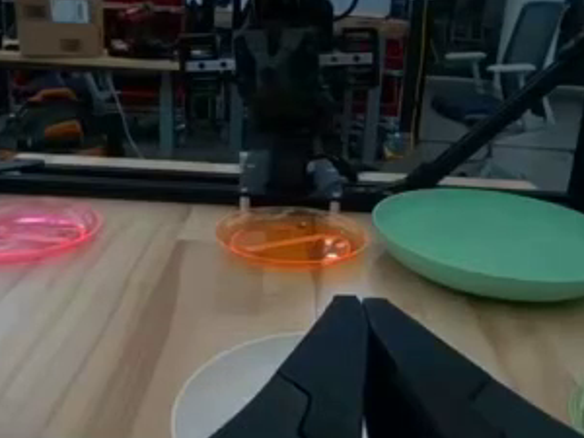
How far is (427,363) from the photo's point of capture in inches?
3.07

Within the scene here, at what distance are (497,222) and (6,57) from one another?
2.467 m

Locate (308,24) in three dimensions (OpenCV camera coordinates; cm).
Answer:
(1.6, -18.1, 58.8)

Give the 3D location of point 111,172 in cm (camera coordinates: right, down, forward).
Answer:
(-23.1, -6.0, 82.0)

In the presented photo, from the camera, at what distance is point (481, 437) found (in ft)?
0.197

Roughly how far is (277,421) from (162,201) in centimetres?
72.3

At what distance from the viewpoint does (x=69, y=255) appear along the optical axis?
600 millimetres

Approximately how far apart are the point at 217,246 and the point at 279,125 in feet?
0.582

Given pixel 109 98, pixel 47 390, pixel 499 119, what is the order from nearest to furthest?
pixel 47 390, pixel 499 119, pixel 109 98

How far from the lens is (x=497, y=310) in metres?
0.546

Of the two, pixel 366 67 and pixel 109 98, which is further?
pixel 109 98

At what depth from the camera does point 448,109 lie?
353.0 centimetres

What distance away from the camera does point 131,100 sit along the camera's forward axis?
313.9 cm

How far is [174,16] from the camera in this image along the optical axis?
2.811 meters

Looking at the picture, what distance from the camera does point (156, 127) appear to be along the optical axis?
3206 millimetres

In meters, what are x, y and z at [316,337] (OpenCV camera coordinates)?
(0.003, 0.016, 0.087)

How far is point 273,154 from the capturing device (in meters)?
0.751

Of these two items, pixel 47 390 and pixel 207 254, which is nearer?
pixel 47 390

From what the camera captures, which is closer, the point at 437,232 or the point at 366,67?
the point at 366,67

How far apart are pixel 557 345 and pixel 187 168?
541mm

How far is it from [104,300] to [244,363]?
148 mm

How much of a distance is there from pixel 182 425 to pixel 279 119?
431 mm

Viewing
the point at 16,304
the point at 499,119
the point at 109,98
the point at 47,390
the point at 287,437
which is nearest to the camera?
the point at 287,437
